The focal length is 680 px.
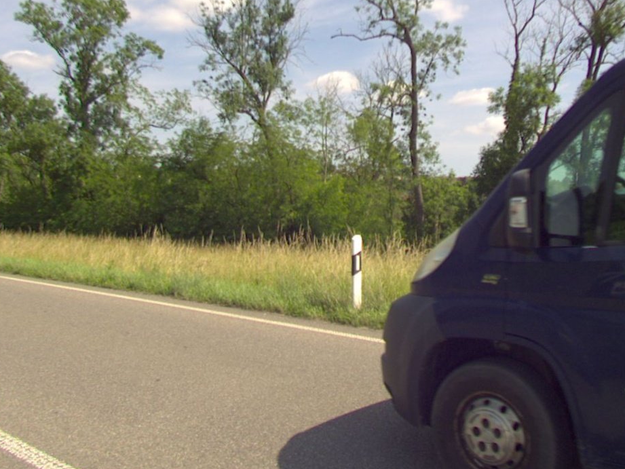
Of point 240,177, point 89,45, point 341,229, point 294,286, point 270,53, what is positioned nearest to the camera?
point 294,286

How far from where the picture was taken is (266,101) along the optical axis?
47.9 metres

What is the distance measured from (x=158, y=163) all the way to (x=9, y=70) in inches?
662

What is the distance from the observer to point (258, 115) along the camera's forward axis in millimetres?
46778

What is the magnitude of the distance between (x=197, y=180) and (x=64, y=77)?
59.3ft

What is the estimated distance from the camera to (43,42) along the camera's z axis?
56820 millimetres

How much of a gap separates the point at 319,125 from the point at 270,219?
28.7 ft

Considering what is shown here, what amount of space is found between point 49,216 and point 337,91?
24.5 metres

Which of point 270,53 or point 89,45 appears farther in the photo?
point 89,45

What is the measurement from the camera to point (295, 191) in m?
42.3

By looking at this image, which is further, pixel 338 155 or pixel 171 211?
pixel 338 155

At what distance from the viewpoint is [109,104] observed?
184 feet

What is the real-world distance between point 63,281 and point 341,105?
1612 inches

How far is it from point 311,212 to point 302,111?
10152mm

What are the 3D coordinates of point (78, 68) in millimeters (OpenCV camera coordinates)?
(-20188, -13881, 58235)

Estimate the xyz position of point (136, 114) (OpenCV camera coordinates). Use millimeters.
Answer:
(-14480, -9594, 55411)

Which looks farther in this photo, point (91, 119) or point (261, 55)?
point (91, 119)

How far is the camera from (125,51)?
2157 inches

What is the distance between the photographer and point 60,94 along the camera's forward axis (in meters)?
62.4

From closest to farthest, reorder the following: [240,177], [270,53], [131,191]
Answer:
[240,177], [131,191], [270,53]

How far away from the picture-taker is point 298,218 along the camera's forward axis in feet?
133

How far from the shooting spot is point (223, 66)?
4415 cm

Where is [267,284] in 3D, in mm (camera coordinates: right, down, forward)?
(-774, 812, 11527)
